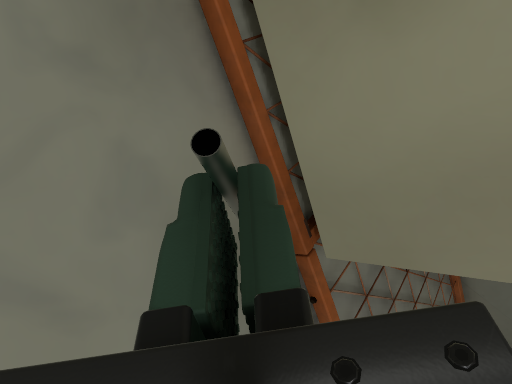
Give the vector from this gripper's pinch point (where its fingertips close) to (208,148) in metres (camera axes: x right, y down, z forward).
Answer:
(-0.007, -0.019, -0.028)

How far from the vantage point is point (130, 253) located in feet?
1.281

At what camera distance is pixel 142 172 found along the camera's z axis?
0.405 m

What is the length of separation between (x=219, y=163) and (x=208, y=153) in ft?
0.033

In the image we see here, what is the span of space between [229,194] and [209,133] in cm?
2.9

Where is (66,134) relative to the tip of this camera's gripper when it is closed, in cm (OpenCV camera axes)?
(-17.2, -6.1, 21.5)

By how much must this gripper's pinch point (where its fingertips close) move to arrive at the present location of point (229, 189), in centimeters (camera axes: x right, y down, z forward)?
(-0.2, -0.7, -1.6)

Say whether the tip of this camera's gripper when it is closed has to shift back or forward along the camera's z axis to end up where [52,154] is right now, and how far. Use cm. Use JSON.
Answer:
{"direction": "forward", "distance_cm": 20.6}

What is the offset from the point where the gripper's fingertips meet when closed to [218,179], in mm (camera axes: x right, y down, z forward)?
(-4, -10, -25)

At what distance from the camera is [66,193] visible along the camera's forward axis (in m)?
0.344

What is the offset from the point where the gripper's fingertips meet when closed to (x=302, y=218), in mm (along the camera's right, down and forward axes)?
(80, 35, 447)

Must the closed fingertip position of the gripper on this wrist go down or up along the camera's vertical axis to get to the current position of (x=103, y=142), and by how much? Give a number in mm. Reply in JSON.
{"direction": "up", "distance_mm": 57}

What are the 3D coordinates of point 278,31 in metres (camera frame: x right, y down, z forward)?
(0.027, -0.190, 0.435)

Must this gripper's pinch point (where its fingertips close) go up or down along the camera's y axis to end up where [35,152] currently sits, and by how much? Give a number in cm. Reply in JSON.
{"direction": "up", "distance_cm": 4.2}

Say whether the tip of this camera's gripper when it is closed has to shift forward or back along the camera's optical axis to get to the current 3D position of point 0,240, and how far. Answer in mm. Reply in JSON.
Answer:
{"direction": "forward", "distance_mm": 173}

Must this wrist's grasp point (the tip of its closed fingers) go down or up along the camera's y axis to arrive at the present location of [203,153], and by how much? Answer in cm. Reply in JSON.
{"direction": "up", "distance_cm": 1.7}

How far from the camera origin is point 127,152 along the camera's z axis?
0.392 metres

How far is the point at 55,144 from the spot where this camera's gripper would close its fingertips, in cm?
27.8

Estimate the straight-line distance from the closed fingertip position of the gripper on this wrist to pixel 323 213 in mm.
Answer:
414
